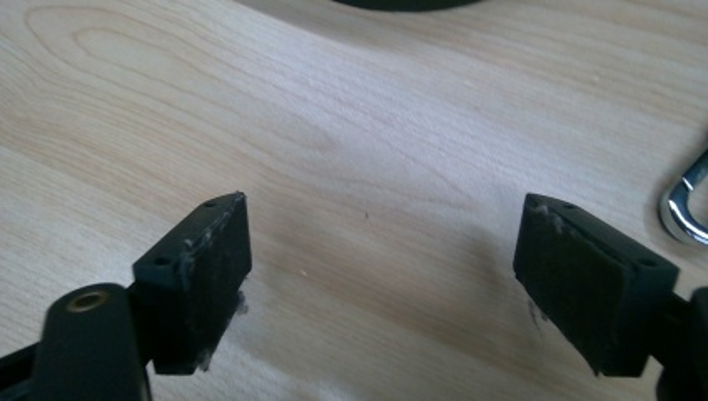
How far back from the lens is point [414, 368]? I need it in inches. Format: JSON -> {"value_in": 4.1}
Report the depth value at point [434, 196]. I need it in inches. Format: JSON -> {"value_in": 4.5}
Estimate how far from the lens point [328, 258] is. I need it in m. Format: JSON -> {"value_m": 0.111}
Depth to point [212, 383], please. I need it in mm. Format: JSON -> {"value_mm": 104}
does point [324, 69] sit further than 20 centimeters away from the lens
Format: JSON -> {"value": false}
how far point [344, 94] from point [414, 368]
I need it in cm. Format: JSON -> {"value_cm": 8.8}
